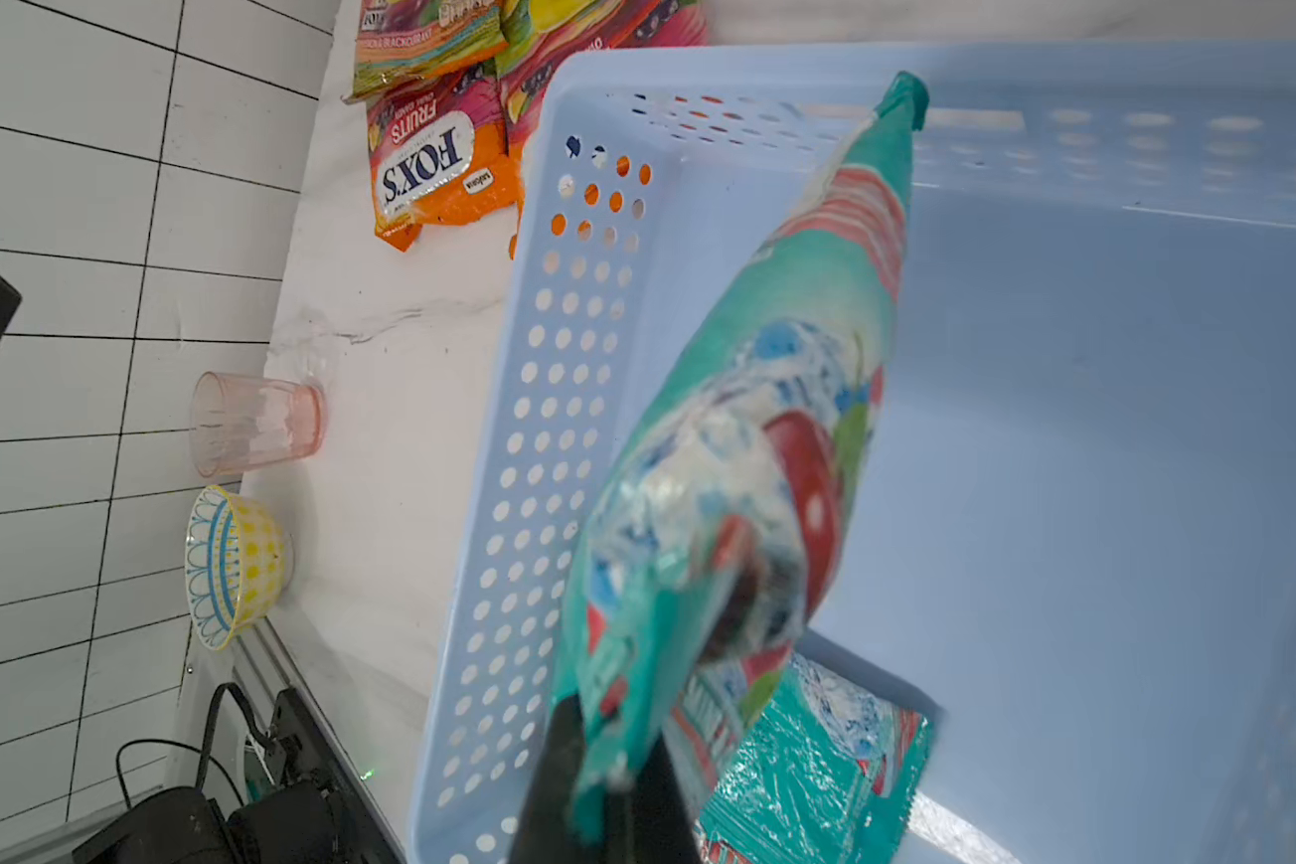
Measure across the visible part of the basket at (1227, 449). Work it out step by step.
Actual size ≈ 23.1 cm
Edges: (995, 45), (995, 841)
Size in pixels = 841 - 45 = 796 px
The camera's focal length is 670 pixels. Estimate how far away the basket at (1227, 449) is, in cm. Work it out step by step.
Distance = focal length · actual size / size in pixels = 670 · 23.1 / 796 = 19.4 cm
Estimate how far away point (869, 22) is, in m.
0.26
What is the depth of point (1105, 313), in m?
0.21
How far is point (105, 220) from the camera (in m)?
0.52
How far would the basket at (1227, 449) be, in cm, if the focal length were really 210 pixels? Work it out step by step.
Distance = focal length · actual size / size in pixels = 210 · 23.1 / 796 = 6.1 cm
